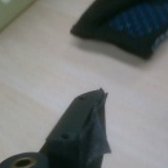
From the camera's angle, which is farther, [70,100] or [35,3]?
[35,3]

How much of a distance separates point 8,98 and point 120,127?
8.9 cm

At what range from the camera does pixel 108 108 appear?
0.619 feet

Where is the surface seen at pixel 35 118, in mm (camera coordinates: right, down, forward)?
(-32, 23, 202)

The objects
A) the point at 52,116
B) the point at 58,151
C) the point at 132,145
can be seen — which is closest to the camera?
the point at 58,151

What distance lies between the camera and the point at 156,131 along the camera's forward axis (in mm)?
167

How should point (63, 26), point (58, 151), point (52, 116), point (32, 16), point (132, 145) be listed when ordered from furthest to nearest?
1. point (32, 16)
2. point (63, 26)
3. point (52, 116)
4. point (132, 145)
5. point (58, 151)

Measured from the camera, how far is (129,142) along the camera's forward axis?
16.9 centimetres

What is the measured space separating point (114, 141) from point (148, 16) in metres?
0.10

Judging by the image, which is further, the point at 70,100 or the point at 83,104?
the point at 70,100

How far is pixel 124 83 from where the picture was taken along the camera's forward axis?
196 millimetres

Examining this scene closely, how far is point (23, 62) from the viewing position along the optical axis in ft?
0.78

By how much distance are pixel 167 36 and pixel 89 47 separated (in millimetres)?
61

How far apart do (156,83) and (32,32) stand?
0.400 feet

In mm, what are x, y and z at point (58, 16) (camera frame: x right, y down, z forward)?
(-20, -59, 259)

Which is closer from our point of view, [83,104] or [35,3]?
[83,104]

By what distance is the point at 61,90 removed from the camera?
0.687 feet

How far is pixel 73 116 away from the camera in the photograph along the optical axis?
8.4 cm

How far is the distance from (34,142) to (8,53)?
90mm

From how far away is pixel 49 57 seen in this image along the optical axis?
0.23m

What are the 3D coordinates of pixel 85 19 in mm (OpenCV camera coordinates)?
(2, -49, 223)

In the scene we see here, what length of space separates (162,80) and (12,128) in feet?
0.35

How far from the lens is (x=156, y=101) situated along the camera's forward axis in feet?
0.59
